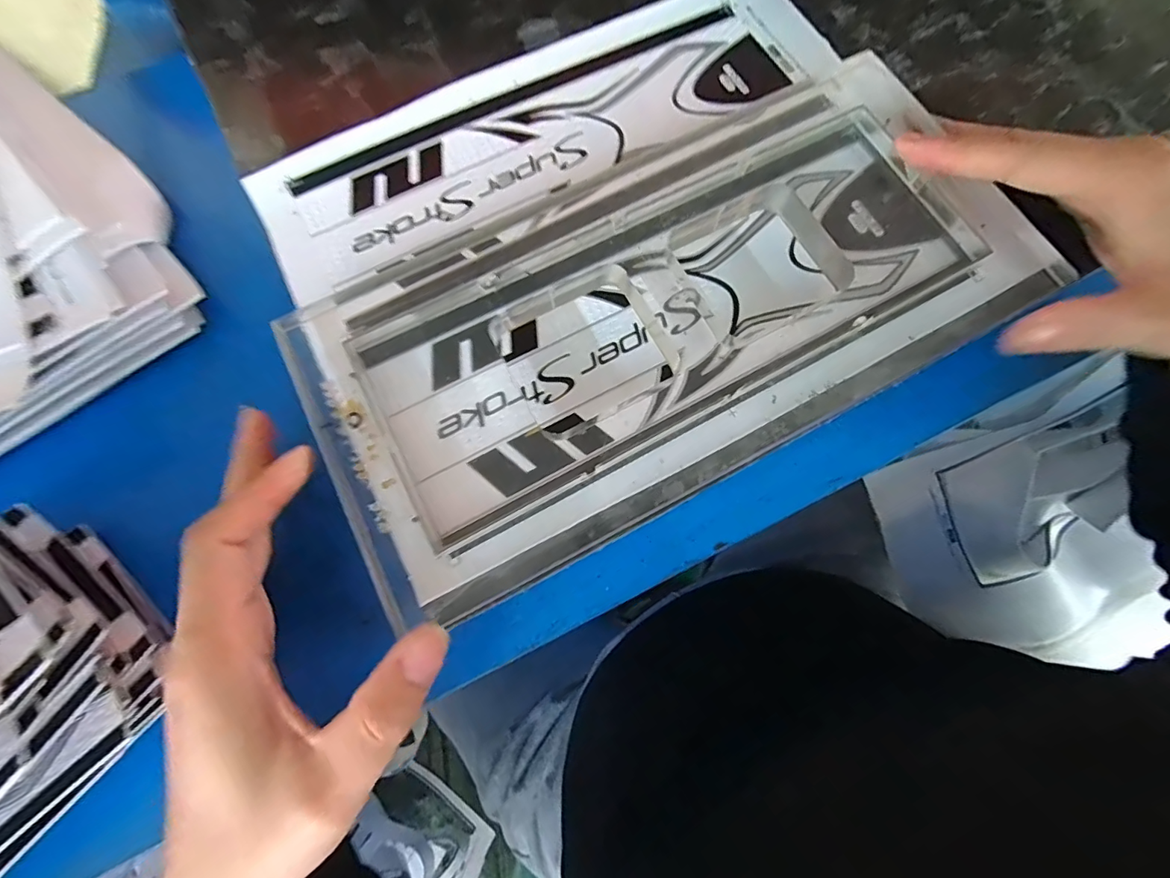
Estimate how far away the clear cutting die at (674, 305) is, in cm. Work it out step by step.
Endpoints: (359, 548), (1009, 198)
Physical size: about 33.9 cm
Size in pixels = sqrt((1009 - 359)^2 + (548 - 198)^2) = 738 px
Focal length: about 500 px
Distance from the camera = focal length * physical size / size in pixels = 500 * 33.9 / 738 = 23.0 cm
